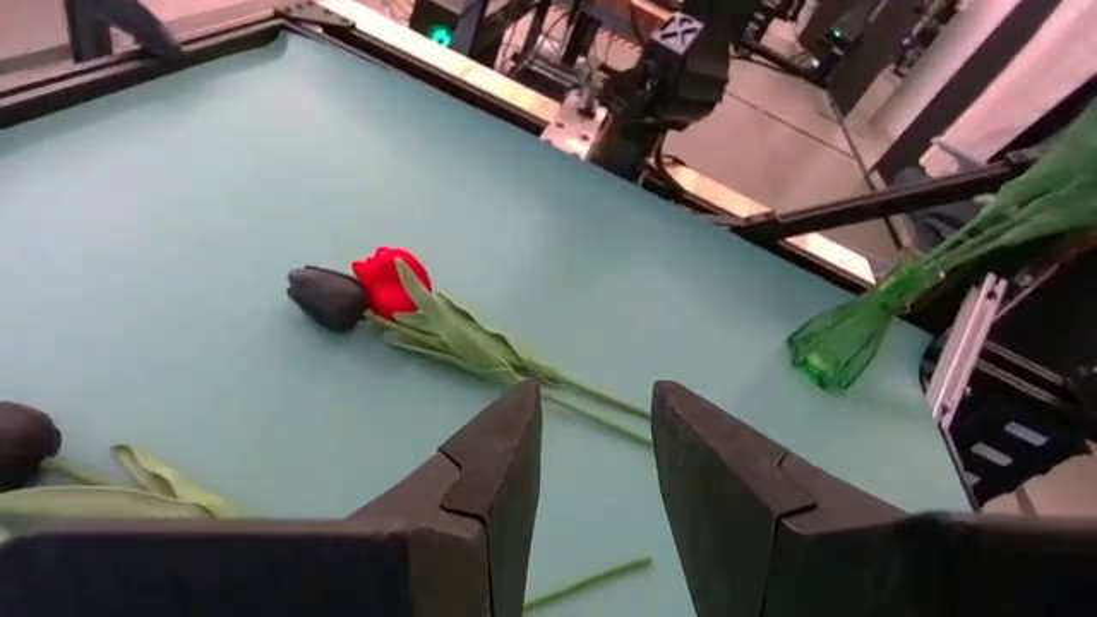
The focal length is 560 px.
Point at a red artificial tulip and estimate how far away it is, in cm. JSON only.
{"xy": [389, 300], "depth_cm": 33.5}
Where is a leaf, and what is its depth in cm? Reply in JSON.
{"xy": [161, 480], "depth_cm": 23.4}
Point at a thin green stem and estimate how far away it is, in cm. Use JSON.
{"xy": [638, 564], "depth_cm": 30.0}
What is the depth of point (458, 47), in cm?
159.2
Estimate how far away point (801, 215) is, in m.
0.55
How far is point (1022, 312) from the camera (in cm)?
225.1
